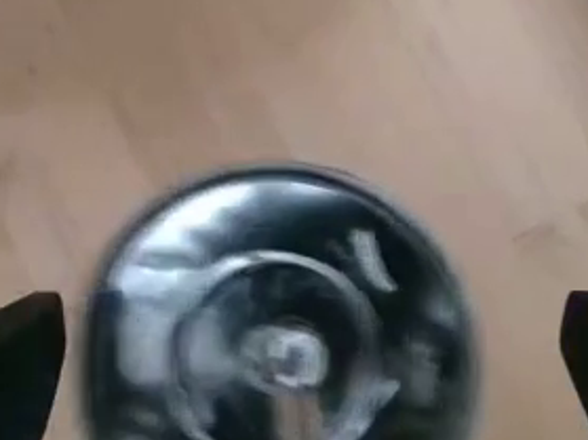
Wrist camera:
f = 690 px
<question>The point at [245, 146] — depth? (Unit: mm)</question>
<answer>216 mm</answer>
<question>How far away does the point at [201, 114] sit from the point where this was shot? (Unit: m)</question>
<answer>0.216 m</answer>
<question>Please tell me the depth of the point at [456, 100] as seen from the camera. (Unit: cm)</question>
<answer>21.9 cm</answer>
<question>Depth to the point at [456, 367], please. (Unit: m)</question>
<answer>0.127 m</answer>
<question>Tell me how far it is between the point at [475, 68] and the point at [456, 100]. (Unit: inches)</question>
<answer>0.5 in</answer>
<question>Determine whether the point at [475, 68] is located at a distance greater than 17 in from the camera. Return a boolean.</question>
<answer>False</answer>
